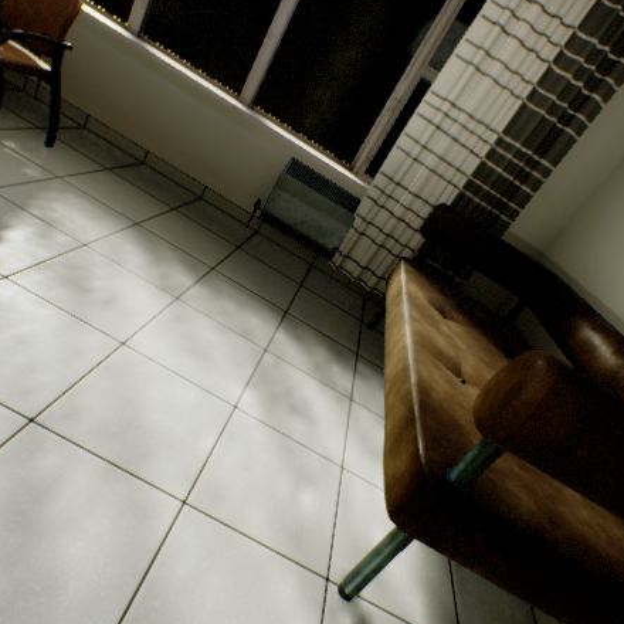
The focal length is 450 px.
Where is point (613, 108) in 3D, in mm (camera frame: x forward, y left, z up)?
(2925, -1940, 1305)

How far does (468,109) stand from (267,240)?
1.66m

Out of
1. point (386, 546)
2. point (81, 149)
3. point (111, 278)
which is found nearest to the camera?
point (386, 546)

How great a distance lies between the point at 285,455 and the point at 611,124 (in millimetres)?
2978

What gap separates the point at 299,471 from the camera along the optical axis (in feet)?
5.58

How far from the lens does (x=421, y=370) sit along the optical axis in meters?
1.62

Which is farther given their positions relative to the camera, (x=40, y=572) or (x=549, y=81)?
(x=549, y=81)

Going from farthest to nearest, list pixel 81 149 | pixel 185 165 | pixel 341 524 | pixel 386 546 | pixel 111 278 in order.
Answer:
pixel 185 165
pixel 81 149
pixel 111 278
pixel 341 524
pixel 386 546

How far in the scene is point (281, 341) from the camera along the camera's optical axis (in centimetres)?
242

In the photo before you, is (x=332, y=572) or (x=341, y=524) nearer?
(x=332, y=572)

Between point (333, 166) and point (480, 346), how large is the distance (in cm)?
173

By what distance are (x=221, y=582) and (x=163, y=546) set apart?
18cm

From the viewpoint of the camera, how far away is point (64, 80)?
11.1 feet

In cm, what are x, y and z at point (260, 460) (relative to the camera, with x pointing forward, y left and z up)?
(164, 19, -54)

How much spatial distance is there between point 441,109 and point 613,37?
3.29ft

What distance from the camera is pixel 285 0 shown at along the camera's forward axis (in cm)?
310

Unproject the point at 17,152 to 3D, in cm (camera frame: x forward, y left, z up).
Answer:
(261, 167, 90)

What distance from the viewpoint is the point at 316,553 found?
1.44 metres

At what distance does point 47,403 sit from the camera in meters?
1.39

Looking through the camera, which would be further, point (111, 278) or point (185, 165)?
point (185, 165)

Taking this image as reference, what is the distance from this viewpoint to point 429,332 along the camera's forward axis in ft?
6.54

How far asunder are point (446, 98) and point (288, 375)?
206cm

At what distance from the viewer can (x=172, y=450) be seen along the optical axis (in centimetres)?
148
